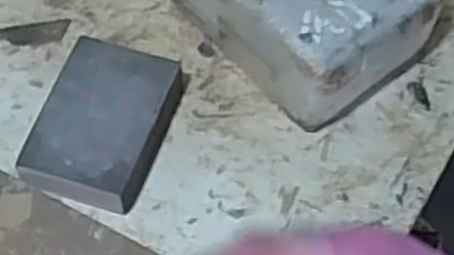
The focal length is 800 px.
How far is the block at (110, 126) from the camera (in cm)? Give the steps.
Opposite edges: (134, 50), (67, 199)
True span ≈ 9.9 cm
Span in the image = √((134 − 67)² + (199 − 50)²) = 163 px
Distance = focal length × true span ÷ span in the image = 800 × 9.9 ÷ 163 = 48.6 cm
